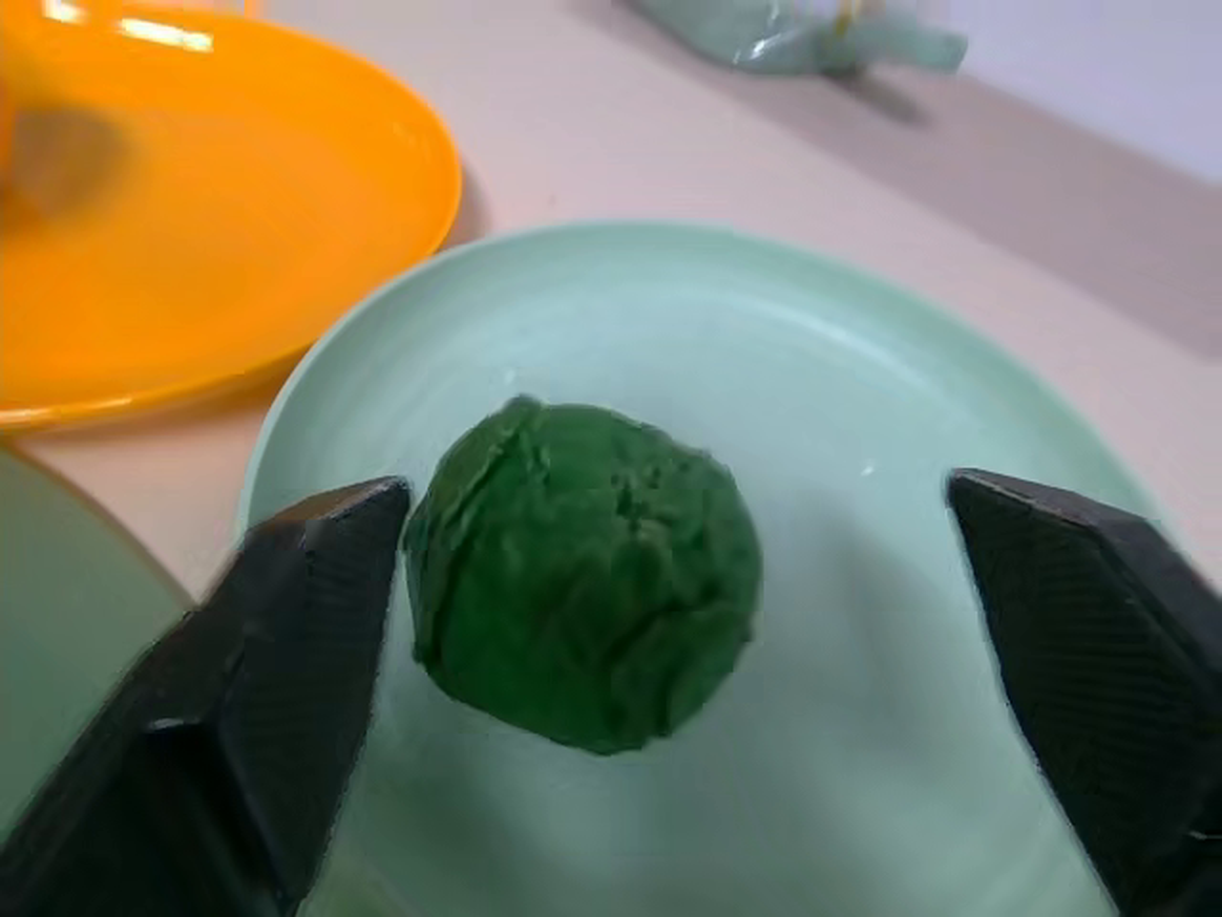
I'd like to know the width of the ball at (583, 570). Close to 5 cm.
What is the distance between the camera and the ball at (583, 570)? The camera is 9 cm from the ball at (583, 570).
